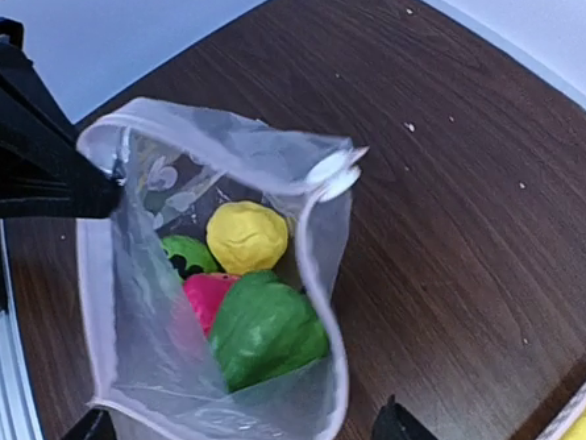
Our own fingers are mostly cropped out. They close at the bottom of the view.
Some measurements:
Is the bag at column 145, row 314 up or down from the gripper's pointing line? down
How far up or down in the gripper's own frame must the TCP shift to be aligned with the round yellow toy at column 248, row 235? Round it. 9 centimeters down
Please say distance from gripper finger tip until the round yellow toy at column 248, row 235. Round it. approximately 28 centimeters
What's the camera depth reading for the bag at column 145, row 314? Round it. approximately 19 centimeters
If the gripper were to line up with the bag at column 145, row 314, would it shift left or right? left
